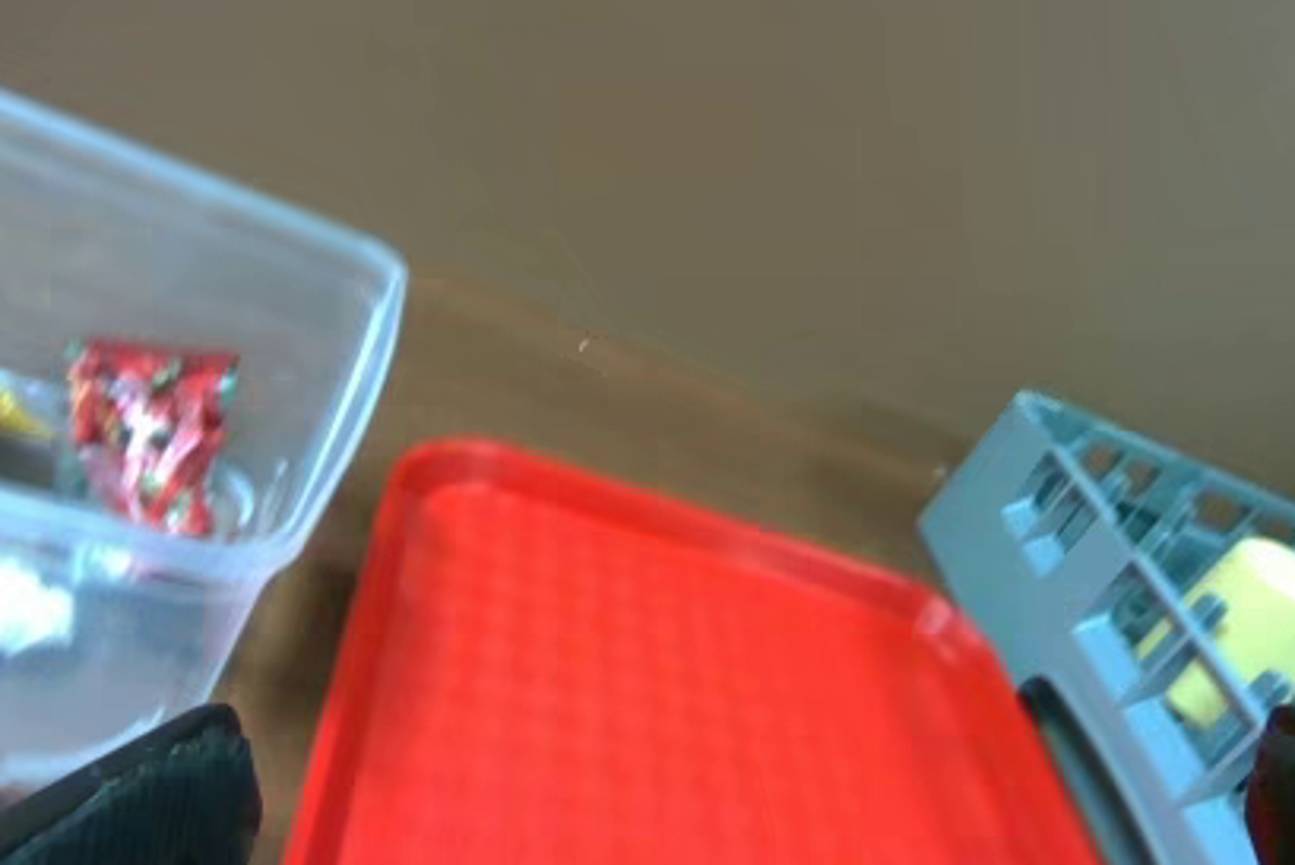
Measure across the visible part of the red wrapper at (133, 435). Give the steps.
Actual size ≈ 4.9 cm
Edge pixels: (70, 429), (218, 445)
Apparent size = √((218 − 70)² + (445 − 429)²) = 149 px
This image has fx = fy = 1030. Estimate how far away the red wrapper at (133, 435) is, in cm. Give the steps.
Depth = focal length × actual size / apparent size = 1030 × 4.9 / 149 = 33.9 cm
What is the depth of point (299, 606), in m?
0.345
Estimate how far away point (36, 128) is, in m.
0.330
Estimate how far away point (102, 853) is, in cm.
7.4
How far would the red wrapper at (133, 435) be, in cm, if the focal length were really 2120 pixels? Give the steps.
Depth = focal length × actual size / apparent size = 2120 × 4.9 / 149 = 69.7 cm
